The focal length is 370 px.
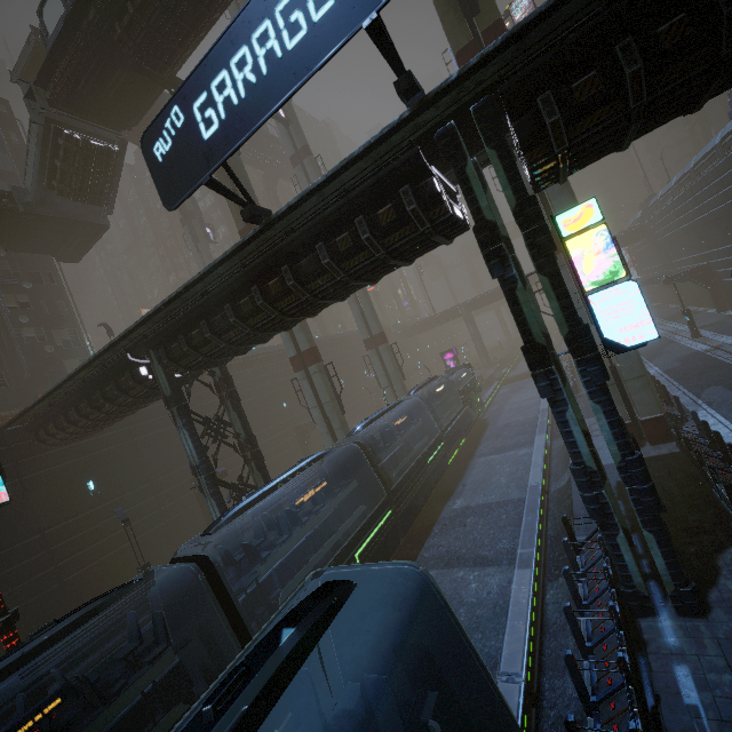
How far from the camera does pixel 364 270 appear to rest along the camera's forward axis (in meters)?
10.3

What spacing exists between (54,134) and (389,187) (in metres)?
26.8

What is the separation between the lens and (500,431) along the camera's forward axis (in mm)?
29516

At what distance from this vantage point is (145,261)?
76000 millimetres

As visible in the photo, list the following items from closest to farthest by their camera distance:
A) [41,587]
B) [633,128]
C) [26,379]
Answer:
[633,128] < [41,587] < [26,379]

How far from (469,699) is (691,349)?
3213 centimetres

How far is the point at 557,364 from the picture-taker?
10492 mm

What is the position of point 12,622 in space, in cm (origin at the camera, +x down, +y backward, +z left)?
(685, -977, 945)

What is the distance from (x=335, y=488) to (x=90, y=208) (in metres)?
28.5

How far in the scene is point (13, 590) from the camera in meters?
18.2

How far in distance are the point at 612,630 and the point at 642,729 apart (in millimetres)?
1881

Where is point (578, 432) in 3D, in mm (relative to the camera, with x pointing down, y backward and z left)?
(1501, -8211, -4760)

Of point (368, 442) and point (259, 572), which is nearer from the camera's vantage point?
point (259, 572)

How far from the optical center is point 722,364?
71.1 feet

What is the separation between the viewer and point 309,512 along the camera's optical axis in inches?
524

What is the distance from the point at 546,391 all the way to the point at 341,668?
6.71 m

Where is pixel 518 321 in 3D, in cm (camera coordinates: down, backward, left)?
(-101, -841, -351)

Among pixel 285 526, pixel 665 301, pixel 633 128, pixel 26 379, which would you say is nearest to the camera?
pixel 633 128

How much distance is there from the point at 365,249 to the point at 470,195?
2.98 meters

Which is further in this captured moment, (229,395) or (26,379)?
(26,379)

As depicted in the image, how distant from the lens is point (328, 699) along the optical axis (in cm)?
1085

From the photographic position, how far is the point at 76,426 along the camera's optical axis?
730 inches

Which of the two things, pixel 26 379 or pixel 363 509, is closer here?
pixel 363 509
